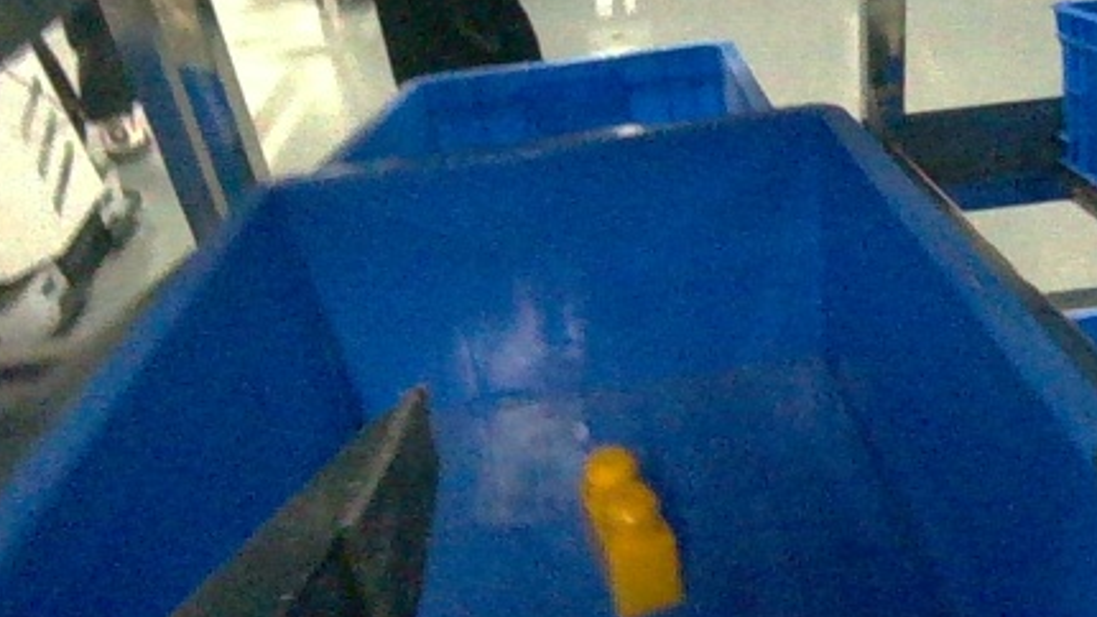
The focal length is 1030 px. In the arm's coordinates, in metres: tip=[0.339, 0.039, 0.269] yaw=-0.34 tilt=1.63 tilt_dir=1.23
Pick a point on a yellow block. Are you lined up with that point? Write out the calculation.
Yellow block: pixel (631, 534)
Where the gripper would land if lowered vertically: below the image
Offset right in the image ≈ -0.057 m
Offset up in the image ≈ 0.267 m
Image right, in the arm's axes = (cos(yaw), sin(yaw)) = (cos(-0.34), sin(-0.34)) = (0.943, -0.333)
Image up, in the arm's axes = (-sin(yaw), cos(yaw)) = (0.333, 0.943)
Move = offset right × image right + offset up × image up = -0.057 × (0.943, -0.333) + 0.267 × (0.333, 0.943) = (0.035, 0.271) m
New position = tip + move = (0.339, 0.039) + (0.035, 0.271) = (0.374, 0.310) m
Length of the move = √(0.035² + 0.271²) = 0.273 m
Lined up (within 0.02 m)? 0.273 ≥ 0.02, so no
